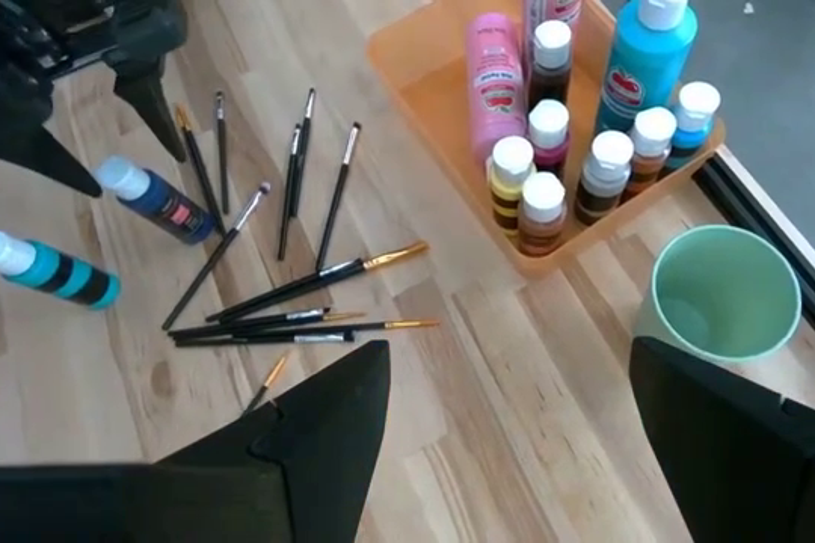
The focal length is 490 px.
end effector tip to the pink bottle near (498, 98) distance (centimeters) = 34
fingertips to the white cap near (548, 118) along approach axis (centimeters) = 25
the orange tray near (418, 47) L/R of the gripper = left
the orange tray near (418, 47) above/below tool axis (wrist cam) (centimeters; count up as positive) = 9
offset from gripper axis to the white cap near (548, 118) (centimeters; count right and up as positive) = [4, 4]
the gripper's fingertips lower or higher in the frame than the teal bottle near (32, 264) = lower
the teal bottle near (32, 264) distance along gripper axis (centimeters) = 24
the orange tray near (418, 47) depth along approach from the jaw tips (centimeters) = 40
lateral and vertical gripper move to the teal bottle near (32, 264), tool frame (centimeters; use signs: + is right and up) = [-34, -6]
